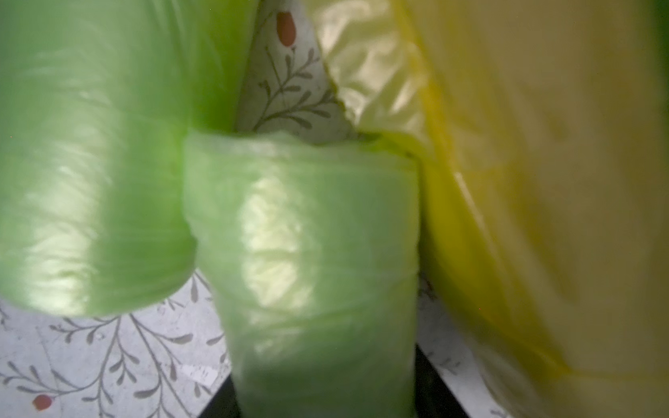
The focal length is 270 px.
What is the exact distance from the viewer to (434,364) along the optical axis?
10.5 centimetres

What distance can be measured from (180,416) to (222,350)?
0.040 metres

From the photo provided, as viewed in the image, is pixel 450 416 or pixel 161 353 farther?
pixel 161 353

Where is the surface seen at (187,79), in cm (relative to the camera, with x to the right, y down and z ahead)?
(-3.0, -2.4, 5.4)

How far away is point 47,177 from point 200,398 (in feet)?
0.344

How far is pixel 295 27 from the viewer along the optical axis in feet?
0.268

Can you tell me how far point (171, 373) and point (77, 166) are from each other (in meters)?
0.100

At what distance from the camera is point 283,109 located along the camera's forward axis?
8.7cm

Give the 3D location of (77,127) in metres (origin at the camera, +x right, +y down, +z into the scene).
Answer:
(-0.047, -0.014, 0.049)

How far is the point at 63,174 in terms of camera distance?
51mm

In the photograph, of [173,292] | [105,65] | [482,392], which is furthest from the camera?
[482,392]

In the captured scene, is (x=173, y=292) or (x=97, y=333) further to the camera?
(x=97, y=333)

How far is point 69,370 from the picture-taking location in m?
0.121

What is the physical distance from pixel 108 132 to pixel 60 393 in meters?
0.143

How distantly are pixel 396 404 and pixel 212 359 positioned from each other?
84 millimetres

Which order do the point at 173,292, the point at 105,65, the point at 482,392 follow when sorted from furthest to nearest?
the point at 482,392
the point at 173,292
the point at 105,65

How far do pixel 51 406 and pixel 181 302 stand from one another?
87 millimetres

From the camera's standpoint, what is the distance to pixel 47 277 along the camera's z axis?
56 mm

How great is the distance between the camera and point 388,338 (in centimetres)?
5.5

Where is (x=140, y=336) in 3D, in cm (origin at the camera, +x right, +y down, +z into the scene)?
(-8.0, 4.9, 11.3)

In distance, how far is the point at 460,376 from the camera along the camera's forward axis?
10.5 centimetres

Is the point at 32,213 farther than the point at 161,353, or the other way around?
the point at 161,353

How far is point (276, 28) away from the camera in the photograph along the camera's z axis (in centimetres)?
8.2
